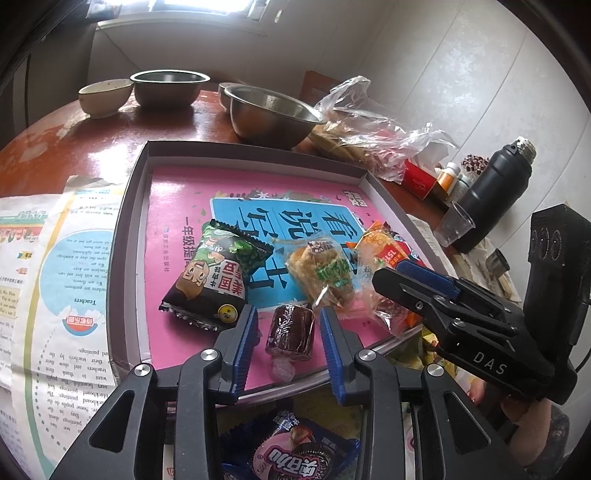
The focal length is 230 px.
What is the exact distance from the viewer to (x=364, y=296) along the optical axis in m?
0.164

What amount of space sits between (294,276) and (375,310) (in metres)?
0.066

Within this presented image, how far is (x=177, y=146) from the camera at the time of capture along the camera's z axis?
19.2cm

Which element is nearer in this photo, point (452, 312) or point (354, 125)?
point (452, 312)

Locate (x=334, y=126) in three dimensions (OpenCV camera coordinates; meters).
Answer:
(0.078, -0.227, 0.358)

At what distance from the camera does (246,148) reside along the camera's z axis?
22.9cm

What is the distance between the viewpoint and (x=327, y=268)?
154mm

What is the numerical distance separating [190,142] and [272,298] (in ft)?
0.572

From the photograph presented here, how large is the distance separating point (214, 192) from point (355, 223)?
0.538 ft

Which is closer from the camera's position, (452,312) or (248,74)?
(452,312)

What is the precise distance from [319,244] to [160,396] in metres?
0.135

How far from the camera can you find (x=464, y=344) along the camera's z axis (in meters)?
0.080

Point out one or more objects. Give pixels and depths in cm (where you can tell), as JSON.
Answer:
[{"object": "ceramic bowl", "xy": [105, 95]}, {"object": "black-green pea packet", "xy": [216, 280], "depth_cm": 12.5}, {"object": "shallow box lid", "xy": [140, 177], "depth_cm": 16.1}, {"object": "clear-wrapped pastry", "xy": [319, 272]}, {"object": "dark brown wrapped roll", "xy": [290, 327], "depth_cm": 12.1}, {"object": "black flask", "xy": [492, 192]}]

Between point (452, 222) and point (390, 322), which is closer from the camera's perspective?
point (390, 322)

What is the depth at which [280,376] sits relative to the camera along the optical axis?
0.114 m

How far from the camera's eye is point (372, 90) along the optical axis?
1002 millimetres

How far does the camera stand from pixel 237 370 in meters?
0.075

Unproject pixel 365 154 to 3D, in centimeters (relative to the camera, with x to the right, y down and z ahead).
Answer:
(14.1, -18.6, 38.4)
